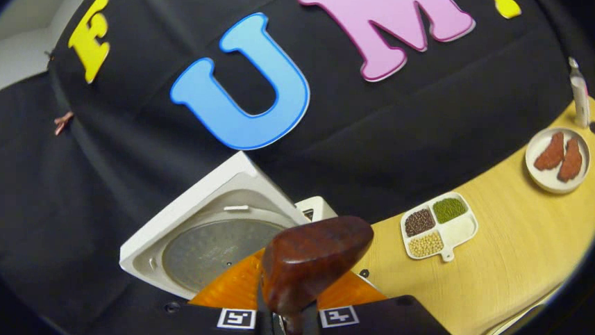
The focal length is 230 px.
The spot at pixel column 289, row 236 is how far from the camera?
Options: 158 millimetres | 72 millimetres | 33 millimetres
72 millimetres
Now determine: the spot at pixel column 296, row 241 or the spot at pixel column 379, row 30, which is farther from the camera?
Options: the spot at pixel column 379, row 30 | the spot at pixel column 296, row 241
the spot at pixel column 379, row 30
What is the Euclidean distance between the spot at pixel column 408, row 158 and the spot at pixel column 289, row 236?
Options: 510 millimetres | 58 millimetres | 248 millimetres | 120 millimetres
510 millimetres
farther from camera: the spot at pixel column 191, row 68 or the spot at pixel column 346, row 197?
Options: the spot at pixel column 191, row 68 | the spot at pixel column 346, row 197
the spot at pixel column 346, row 197
